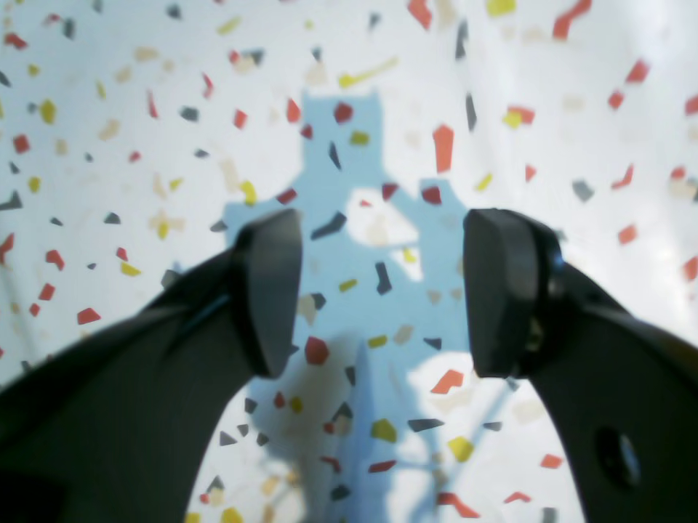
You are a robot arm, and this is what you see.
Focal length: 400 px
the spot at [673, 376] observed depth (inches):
2.0
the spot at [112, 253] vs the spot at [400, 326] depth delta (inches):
1.7
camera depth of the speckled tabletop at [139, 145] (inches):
8.5
